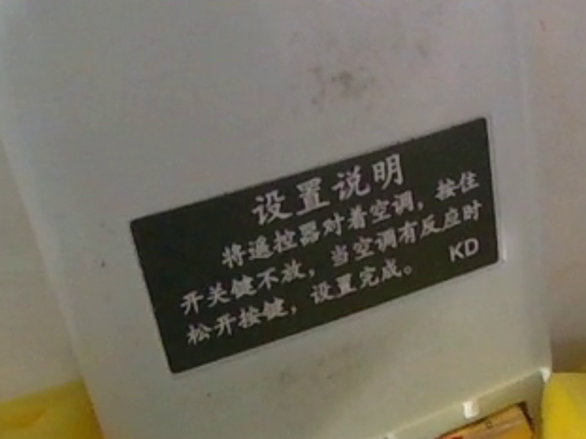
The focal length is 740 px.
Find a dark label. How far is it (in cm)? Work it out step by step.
Pixel: (260, 264)
Edge pixels: (151, 297), (493, 198)
Span in pixels = √((493 − 151)² + (297 − 198)²) = 356 px
Real span ≈ 3.7 cm
Depth = focal length × real span ÷ span in pixels = 740 × 3.7 ÷ 356 = 7.7 cm
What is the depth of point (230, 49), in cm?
6.5
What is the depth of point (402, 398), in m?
0.08
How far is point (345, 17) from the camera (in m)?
0.07
